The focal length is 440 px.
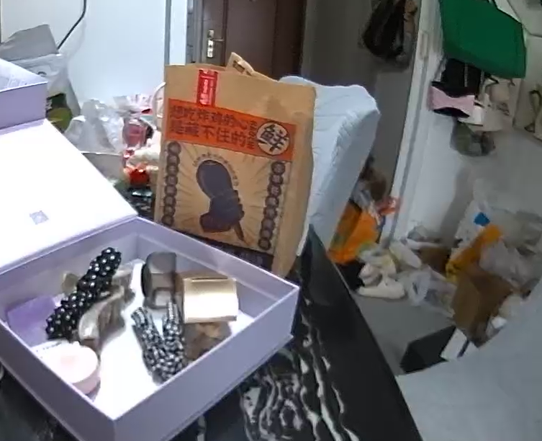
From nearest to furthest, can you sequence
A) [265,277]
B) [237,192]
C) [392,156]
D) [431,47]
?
1. [265,277]
2. [237,192]
3. [431,47]
4. [392,156]

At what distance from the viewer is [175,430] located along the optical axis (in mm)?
288

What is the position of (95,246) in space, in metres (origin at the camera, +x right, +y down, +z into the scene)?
(-0.190, 0.024, 0.457)

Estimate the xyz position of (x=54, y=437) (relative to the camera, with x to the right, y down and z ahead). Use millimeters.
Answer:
(-158, 155, 268)

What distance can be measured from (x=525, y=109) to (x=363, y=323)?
2.154 meters

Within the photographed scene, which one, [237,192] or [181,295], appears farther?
[237,192]

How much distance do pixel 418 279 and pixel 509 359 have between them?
1.318 metres

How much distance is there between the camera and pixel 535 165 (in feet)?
6.613

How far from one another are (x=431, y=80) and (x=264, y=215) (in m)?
1.768

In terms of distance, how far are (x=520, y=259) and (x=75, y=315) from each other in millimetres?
1895

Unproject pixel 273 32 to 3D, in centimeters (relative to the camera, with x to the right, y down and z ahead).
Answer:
(8.8, -173.6, 384.2)

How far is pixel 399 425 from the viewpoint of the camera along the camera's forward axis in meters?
0.336

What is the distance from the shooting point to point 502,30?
1.684 meters

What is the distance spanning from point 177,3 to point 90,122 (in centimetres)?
62.1

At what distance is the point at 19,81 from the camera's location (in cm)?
62.5

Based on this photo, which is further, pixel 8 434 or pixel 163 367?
pixel 163 367

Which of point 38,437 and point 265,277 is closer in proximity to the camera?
point 38,437

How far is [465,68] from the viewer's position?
6.007 feet

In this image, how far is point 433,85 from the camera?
1.883m

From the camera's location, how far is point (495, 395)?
70.9 centimetres

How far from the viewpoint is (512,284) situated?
168.8 cm

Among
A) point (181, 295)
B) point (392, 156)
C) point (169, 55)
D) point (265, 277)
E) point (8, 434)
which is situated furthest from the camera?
point (392, 156)

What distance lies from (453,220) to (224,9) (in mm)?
2722
